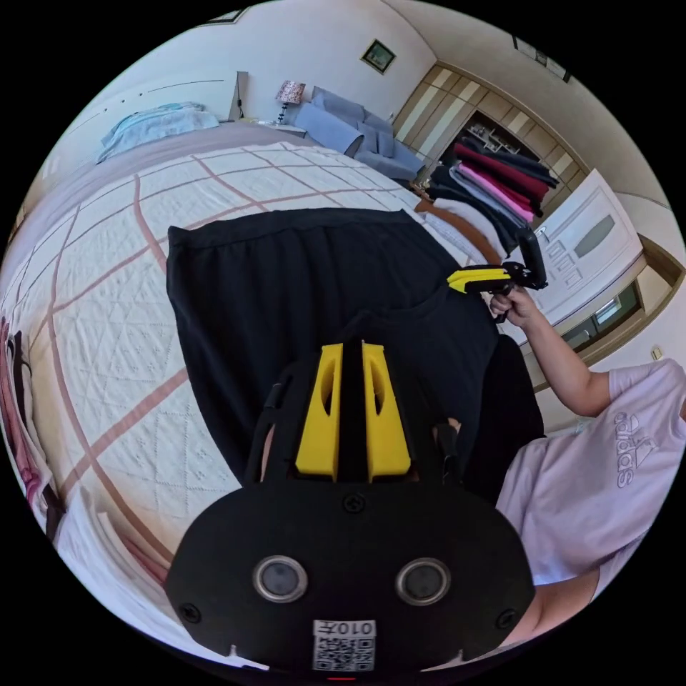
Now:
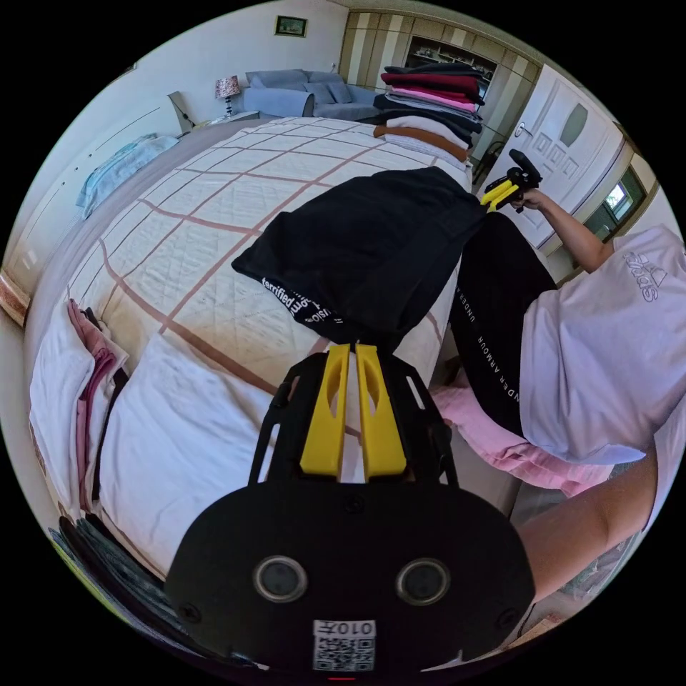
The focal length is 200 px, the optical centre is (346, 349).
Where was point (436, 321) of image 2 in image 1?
hidden
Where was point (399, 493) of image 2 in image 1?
on the gripper
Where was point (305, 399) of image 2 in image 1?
on the gripper
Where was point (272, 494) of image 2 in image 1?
on the gripper
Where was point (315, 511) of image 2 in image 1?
on the gripper
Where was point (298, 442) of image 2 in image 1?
on the gripper
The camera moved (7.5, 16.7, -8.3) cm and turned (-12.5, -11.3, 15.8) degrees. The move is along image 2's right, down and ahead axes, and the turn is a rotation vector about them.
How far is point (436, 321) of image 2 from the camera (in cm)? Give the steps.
In image 1: hidden, so can't triangulate
Depth by eye ≈ 28.1 cm
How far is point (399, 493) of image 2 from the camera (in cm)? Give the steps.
In image 1: it moves with the camera, so can't triangulate
Depth by eye ≈ 4.8 cm
